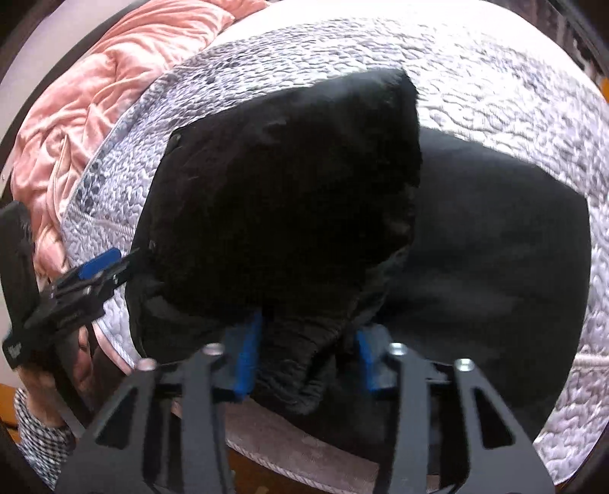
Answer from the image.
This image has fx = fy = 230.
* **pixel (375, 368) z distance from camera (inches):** 2.7
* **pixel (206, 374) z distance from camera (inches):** 2.4
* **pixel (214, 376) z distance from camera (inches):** 2.5
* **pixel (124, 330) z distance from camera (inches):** 9.0
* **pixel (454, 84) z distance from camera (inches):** 7.1
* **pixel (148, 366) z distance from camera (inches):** 2.4
